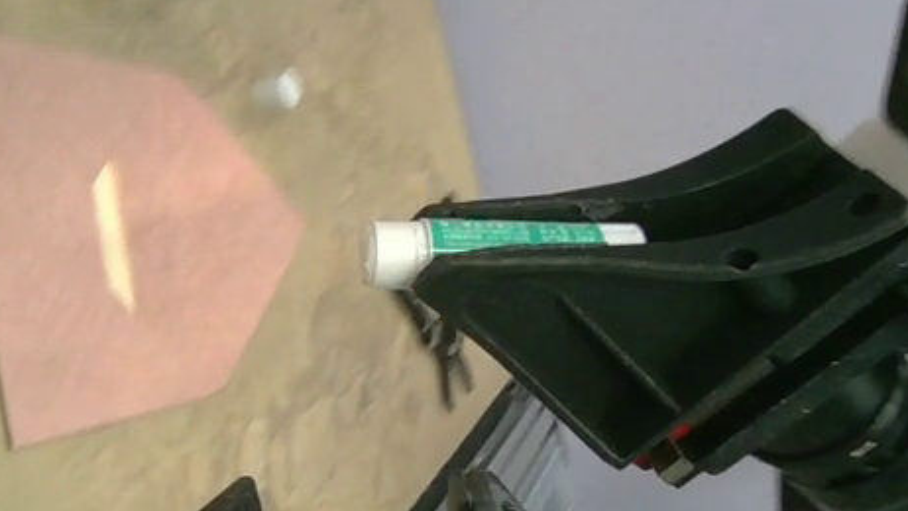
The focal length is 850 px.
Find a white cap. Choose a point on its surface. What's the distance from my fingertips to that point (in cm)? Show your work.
Where the fingertips would meet: at (368, 484), depth: about 14.8 cm
White cap: at (397, 240), depth: about 21.3 cm
Forward = object depth - fingertip depth = 21.3 - 14.8 = 6.5 cm
Right of the fingertips: about 0.4 cm
Down from the fingertips: about -5.1 cm
Total distance = sqrt(forward^2 + right^2 + down^2) = sqrt(6.5^2 + 0.4^2 + (-5.1)^2) = 8.3 cm
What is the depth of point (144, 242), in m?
0.402
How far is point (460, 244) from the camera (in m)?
0.215
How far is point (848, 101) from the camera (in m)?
0.656
